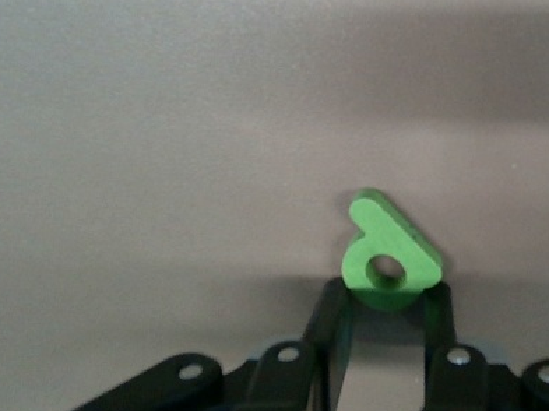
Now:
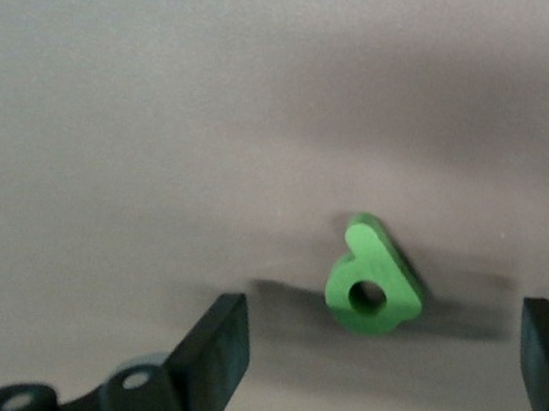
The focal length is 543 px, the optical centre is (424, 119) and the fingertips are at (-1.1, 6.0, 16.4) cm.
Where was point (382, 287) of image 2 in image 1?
[397, 258]
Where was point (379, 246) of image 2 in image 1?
[386, 219]
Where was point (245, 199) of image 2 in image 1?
[249, 188]
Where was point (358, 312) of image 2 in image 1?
[379, 287]
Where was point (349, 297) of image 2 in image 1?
[367, 273]
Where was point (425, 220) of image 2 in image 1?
[430, 184]
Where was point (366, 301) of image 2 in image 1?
[385, 274]
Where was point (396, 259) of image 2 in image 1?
[406, 229]
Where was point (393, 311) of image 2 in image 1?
[413, 280]
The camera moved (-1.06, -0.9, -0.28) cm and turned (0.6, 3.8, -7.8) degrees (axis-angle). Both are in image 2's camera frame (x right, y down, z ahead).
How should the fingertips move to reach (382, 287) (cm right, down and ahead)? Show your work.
In image 1: (397, 258)
Lens distortion: small
With the camera's turn undone = (397, 258) rotated by (-0.6, -3.8, 7.8) degrees = (341, 258)
Shift in x = 341 - 382 = -41 px
Pixels from centre = 341 - 424 = -83 px
Depth = (focal length × move right - pixels from centre × move ahead) / shift = (543 × (-1.06) - (-83) × (-0.28)) / (-41) = (-575.58 - 23.24) / (-41) = -598.82 / (-41) = 14.6 cm
Right of the camera = (x - centre x) × depth / focal length = (382 - 424) × 14.6 / 543 = -1.1 cm
Down from the camera = (y - centre y) × depth / focal length = (287 - 119) × 14.6 / 543 = 4.5 cm
Offset = (right, down, depth) - fingertips = (-1.1, 4.5, 14.6) - (-1.1, 6.0, 16.4) = (0.0, -1.5, -1.8) cm
Between the fingers? maybe
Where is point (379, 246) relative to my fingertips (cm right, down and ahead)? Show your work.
In image 1: (386, 219)
Lens distortion: small
With the camera's turn undone = (386, 219) rotated by (-0.6, -3.8, 7.8) degrees = (336, 217)
Shift in x = 336 - 379 = -43 px
Pixels from centre = 336 - 424 = -88 px
Depth = (focal length × move right - pixels from centre × move ahead) / shift = (543 × (-1.06) - (-88) × (-0.28)) / (-43) = (-575.58 - 24.64) / (-43) = -600.22 / (-43) = 14.0 cm
Right of the camera = (x - centre x) × depth / focal length = (379 - 424) × 14.0 / 543 = -1.2 cm
Down from the camera = (y - centre y) × depth / focal length = (246 - 119) × 14.0 / 543 = 3.3 cm
Offset = (right, down, depth) - fingertips = (-1.2, 3.3, 14.0) - (-1.1, 6.0, 16.4) = (-0.1, -2.7, -2.4) cm
Between the fingers? no
